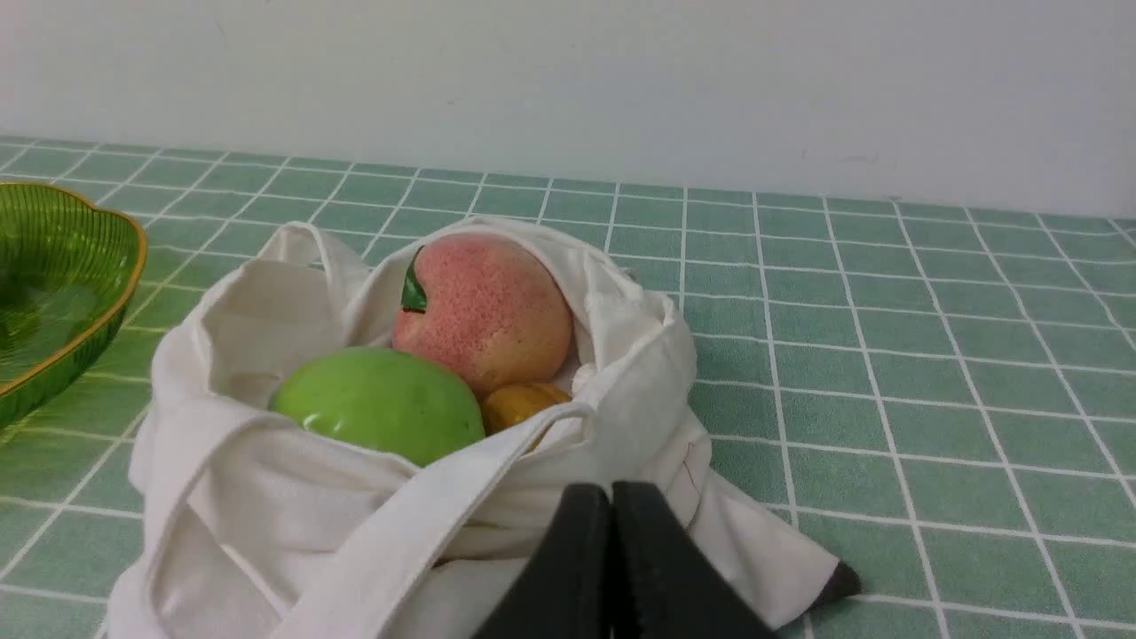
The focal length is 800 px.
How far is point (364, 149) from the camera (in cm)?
59.3
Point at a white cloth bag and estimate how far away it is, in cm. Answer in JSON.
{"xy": [294, 516], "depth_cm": 24.6}
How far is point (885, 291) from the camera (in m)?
0.491
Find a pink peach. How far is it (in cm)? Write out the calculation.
Pixel: (483, 307)
Endpoints: (414, 270), (565, 362)
Size in pixels = sqrt((565 - 414)**2 + (362 - 270)**2) = 177 px
Real size ~ 7.5 cm
Distance from the camera = focal length * real size / size in pixels = 800 * 7.5 / 177 = 33.9 cm
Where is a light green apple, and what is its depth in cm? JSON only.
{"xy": [381, 403], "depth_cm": 27.3}
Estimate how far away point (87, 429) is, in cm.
35.7
